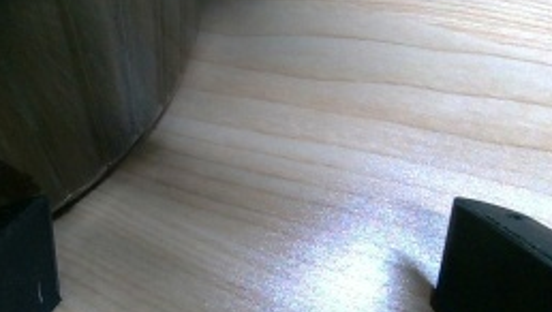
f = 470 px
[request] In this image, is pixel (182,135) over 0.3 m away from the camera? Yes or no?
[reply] no
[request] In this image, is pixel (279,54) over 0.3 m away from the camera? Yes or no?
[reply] no
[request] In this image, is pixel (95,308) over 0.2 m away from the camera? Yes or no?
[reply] no
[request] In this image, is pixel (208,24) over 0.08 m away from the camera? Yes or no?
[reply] yes
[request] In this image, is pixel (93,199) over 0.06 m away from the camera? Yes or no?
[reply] yes
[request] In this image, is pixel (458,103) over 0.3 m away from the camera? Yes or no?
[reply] no
